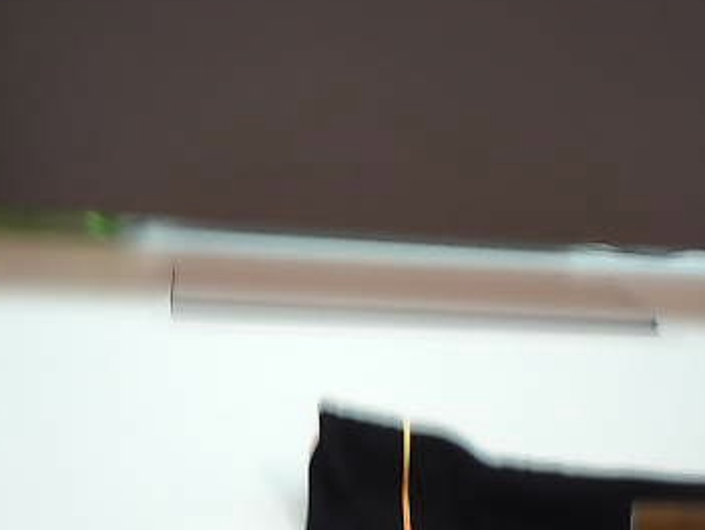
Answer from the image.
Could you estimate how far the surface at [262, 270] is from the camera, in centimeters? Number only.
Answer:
74.1
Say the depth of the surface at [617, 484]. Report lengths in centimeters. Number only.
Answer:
41.4
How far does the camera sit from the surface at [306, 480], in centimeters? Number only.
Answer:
45.7
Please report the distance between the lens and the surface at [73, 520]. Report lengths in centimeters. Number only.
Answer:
40.6
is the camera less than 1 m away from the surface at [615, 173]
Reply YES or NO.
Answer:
YES
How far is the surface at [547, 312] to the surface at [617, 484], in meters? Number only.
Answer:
0.314
